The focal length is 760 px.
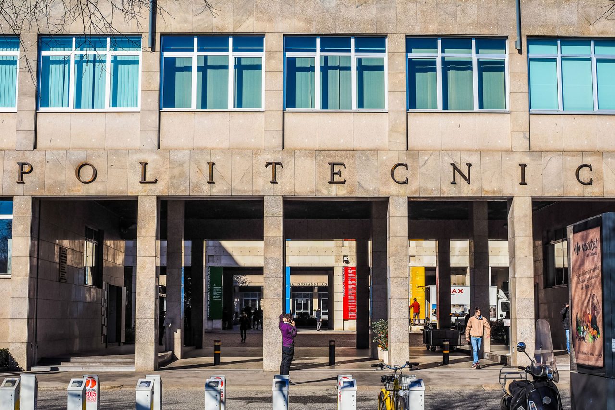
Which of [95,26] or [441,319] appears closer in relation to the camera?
[95,26]

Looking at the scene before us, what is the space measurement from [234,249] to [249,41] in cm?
3127

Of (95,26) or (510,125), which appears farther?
(510,125)

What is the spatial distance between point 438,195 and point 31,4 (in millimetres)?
12971

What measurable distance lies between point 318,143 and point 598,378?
13.6 metres

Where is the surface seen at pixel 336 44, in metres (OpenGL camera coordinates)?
(0.87, 4.88, -23.05)

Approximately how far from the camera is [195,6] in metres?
22.5

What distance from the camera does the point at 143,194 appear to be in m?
22.0

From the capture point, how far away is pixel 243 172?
22109 millimetres

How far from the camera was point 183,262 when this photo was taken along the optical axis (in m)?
27.3

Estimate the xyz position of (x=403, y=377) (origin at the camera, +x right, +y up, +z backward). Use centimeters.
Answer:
(146, -261, -1149)

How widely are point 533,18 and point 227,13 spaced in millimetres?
9151

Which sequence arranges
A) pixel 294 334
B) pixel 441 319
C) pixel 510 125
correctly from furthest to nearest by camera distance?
pixel 441 319 > pixel 510 125 > pixel 294 334

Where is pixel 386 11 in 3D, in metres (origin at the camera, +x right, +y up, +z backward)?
(2.36, 5.79, -22.72)

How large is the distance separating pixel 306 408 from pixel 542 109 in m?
12.8

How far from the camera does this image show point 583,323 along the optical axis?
414 inches

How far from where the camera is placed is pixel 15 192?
2192 cm

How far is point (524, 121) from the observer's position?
22484mm

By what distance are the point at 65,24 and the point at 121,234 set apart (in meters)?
12.0

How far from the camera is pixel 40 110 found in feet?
73.9

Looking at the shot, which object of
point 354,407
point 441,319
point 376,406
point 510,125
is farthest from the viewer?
point 441,319

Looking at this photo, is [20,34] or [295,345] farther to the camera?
[295,345]

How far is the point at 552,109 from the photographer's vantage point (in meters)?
22.8
